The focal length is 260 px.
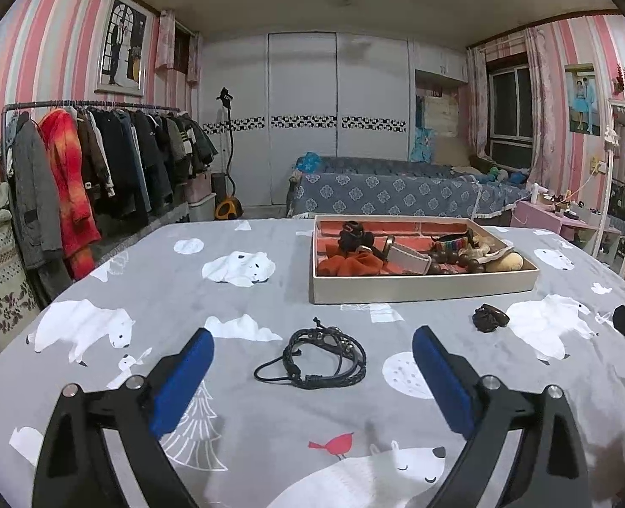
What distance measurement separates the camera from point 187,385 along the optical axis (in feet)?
0.252

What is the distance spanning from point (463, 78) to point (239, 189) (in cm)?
375.5

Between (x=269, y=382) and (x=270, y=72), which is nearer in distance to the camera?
(x=269, y=382)

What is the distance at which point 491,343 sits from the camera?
0.208m

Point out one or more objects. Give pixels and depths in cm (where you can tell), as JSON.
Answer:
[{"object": "grey polar-bear bedspread", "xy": [268, 434], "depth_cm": 14.4}, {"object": "clothes rack", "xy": [99, 167], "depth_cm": 93.5}, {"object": "orange fabric scrunchie", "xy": [349, 264], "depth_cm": 29.0}, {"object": "bunched dark cord", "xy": [489, 317]}, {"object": "black braided cord bracelet", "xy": [317, 362]}, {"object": "white band", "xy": [408, 259]}]

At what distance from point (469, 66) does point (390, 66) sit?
3.974 feet

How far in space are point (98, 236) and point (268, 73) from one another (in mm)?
3033

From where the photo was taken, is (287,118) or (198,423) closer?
(198,423)

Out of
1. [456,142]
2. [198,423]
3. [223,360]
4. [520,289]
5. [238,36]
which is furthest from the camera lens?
[456,142]

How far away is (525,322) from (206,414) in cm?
34.1

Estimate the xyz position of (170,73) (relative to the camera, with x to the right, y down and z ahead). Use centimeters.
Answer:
(-168.0, -213.9, 219.1)

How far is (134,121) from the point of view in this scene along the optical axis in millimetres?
1293

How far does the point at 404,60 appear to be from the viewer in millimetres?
2716

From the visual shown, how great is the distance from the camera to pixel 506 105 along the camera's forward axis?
227.9 centimetres

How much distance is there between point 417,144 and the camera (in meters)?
3.247

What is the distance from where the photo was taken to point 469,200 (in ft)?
5.105

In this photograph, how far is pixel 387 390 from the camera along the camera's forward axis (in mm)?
178

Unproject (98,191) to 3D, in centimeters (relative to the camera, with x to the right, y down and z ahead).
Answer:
(-122.9, -36.1, 109.0)
